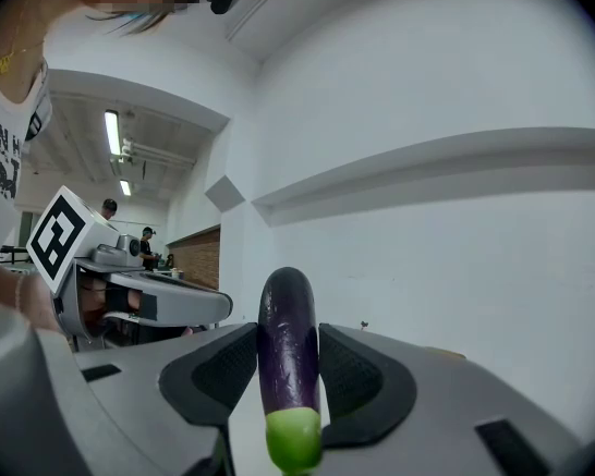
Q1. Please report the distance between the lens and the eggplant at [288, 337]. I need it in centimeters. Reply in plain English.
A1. The depth of the eggplant at [288, 337] is 9.9 cm.

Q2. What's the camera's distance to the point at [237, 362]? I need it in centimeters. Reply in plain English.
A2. The depth of the point at [237, 362] is 7.8 cm.

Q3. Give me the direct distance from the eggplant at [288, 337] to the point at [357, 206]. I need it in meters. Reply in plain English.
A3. Between the eggplant at [288, 337] and the point at [357, 206], the distance is 0.741 m.

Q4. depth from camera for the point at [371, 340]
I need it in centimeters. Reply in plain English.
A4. The range from the camera to the point at [371, 340] is 7.4 cm.

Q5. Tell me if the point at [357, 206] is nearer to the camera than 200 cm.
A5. yes

